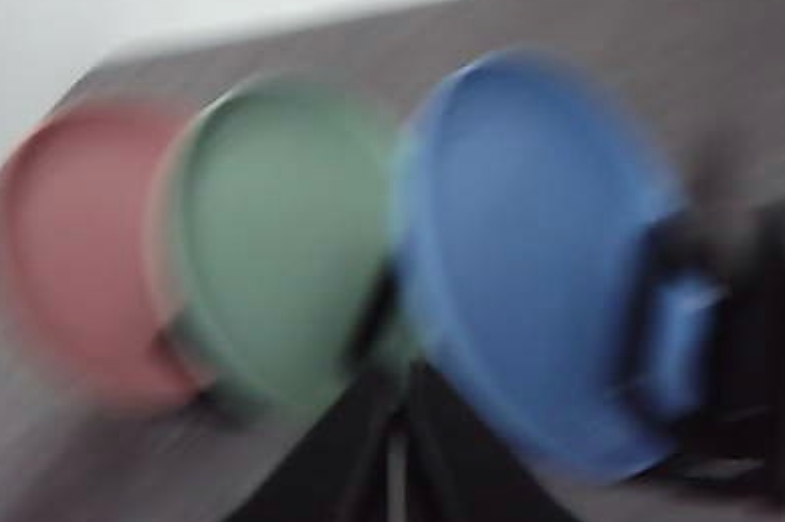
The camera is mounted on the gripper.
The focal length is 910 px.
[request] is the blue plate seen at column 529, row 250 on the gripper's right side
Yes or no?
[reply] yes
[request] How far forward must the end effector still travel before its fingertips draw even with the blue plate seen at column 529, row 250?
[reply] Approx. 294 millimeters.
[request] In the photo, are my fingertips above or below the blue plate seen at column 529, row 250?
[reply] Below.
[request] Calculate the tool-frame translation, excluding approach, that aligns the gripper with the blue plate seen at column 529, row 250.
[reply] 66 millimeters to the right, 121 millimeters down.
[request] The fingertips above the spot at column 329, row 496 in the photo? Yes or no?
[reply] Yes.
